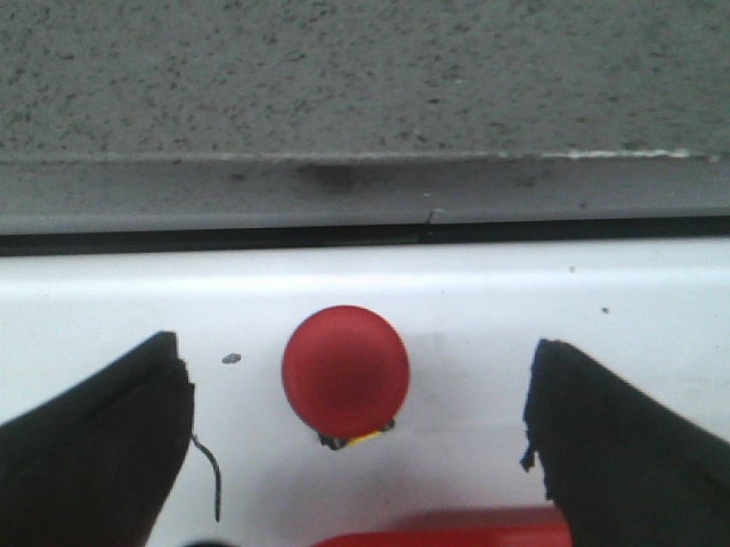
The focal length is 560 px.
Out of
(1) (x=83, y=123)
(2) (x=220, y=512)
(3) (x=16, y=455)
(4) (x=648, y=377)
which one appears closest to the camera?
(3) (x=16, y=455)

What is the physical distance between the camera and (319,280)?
0.25 m

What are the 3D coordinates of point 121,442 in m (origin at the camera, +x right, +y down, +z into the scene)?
(-0.035, 0.028, 0.081)

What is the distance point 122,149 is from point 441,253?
5.82 inches

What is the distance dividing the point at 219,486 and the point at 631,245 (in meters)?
0.21

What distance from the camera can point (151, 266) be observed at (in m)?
0.25

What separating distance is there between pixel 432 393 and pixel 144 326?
0.13 metres

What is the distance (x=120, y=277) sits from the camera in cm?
24.9

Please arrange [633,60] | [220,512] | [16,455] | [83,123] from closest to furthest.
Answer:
[16,455] < [83,123] < [633,60] < [220,512]

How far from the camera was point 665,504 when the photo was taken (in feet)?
0.24

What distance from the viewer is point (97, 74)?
0.17 metres

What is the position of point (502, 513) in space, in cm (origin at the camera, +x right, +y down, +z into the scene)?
(5.2, 10.1, 21.4)

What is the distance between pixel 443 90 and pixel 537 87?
0.102 feet

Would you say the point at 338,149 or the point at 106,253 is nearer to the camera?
the point at 338,149

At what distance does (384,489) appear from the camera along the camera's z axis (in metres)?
0.22

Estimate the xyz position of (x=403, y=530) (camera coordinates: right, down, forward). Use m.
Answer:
(0.014, 0.106, 0.211)

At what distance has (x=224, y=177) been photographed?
6.99 inches

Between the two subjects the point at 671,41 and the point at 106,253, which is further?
the point at 106,253

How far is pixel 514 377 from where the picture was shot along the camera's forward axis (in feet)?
0.79

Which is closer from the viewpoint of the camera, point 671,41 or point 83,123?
point 83,123

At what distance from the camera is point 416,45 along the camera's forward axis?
7.34 inches

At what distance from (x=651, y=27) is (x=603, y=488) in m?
0.17

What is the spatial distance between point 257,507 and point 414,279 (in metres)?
0.11
